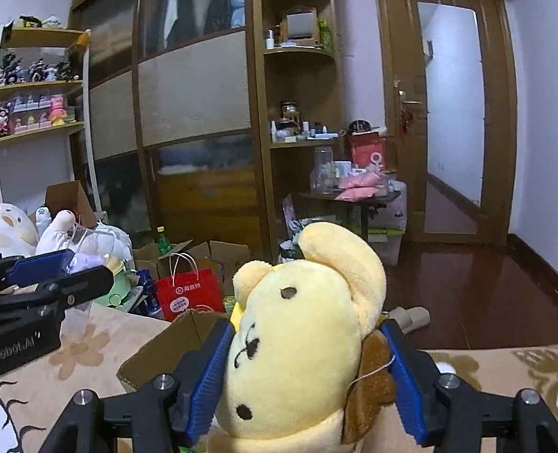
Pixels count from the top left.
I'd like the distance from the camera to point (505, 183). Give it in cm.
148.3 centimetres
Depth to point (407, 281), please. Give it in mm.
1368 millimetres
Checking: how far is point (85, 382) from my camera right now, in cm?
34.9 centimetres
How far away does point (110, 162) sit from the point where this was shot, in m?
1.580 metres
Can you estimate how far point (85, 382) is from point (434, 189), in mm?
1954 millimetres
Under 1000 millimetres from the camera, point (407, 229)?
nope
